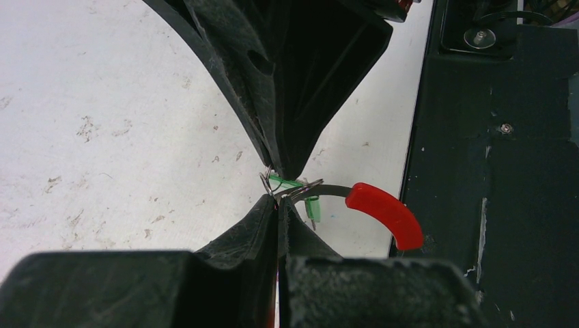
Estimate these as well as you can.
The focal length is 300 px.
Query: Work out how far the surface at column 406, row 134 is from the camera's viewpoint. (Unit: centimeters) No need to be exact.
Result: 28 cm
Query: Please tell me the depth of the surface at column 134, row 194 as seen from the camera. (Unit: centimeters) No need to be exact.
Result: 30 cm
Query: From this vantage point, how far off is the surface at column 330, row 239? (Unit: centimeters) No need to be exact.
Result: 25 cm
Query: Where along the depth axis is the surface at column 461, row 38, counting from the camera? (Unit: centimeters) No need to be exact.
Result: 31 cm
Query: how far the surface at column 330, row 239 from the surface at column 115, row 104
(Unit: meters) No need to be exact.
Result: 0.29 m
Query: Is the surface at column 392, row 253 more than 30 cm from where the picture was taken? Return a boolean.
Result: false
